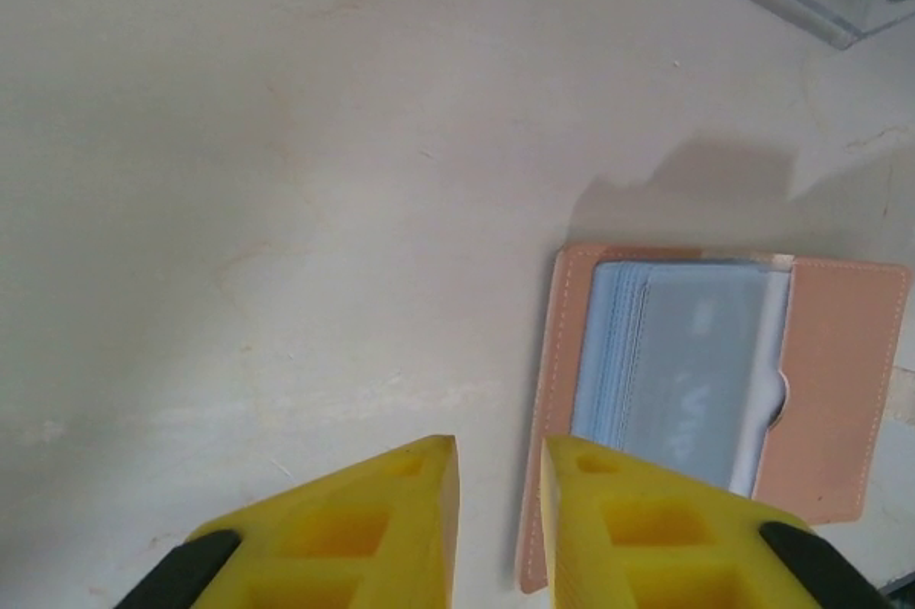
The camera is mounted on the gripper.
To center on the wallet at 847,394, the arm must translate right.
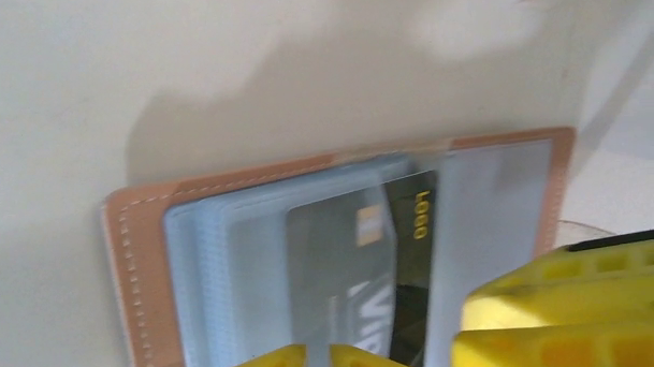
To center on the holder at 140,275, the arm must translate left.
